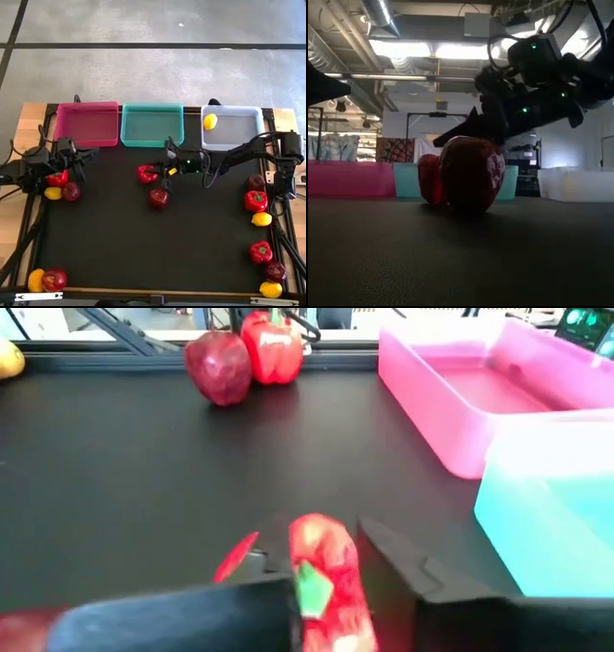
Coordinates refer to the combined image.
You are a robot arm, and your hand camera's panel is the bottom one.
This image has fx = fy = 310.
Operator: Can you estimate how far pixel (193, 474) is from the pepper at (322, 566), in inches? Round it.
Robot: 8
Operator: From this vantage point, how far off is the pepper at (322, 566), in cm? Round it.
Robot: 10
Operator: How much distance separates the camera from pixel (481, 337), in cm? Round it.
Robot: 42
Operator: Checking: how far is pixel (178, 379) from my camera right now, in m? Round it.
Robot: 0.42
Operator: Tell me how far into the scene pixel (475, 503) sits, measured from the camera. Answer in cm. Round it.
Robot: 24
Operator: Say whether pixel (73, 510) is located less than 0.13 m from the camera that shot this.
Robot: no
